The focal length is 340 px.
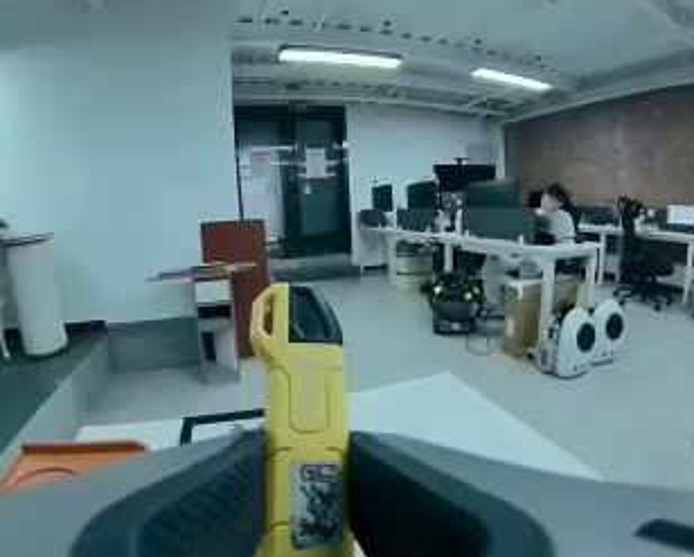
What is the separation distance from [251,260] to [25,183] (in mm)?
1792

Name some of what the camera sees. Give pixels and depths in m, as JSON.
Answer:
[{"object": "yellow utility knife", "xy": [309, 524], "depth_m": 0.092}]

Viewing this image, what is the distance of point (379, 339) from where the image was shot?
283.8 cm

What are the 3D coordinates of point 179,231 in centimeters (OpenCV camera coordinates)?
(-122.0, -34.5, 228.2)

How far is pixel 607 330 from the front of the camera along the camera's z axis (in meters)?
2.105

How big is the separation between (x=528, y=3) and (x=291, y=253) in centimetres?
412.5

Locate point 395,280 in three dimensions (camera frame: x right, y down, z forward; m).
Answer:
(0.636, 0.031, 4.465)

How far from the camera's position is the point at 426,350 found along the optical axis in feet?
8.446

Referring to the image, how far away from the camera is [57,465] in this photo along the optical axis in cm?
23.6

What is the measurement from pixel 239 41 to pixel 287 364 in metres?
3.669

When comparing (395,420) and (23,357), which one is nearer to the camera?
(395,420)

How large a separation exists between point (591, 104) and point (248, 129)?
509.0 centimetres

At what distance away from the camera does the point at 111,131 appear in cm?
196.2

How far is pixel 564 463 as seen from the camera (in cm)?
35.4

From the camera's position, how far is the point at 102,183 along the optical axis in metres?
2.003

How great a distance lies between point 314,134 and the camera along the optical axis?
15.307 ft

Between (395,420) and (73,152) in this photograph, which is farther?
(73,152)

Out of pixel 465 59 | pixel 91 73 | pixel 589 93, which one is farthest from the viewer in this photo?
pixel 589 93
